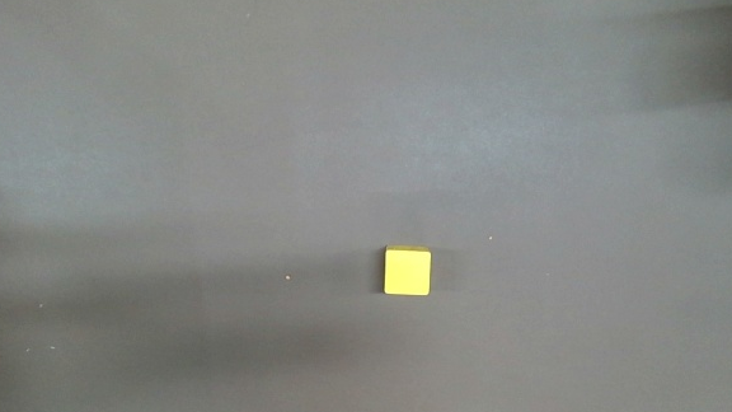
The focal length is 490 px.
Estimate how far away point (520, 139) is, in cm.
56.4
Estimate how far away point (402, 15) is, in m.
0.546
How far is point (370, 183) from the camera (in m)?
0.578
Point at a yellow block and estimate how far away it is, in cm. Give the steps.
Location: (407, 265)
Endpoints: (406, 294), (408, 247)
Apparent size = √((408 - 406)² + (294 - 247)²) = 47 px
Actual size ≈ 5.2 cm
Depth = focal length × actual size / apparent size = 490 × 5.2 / 47 = 54.2 cm
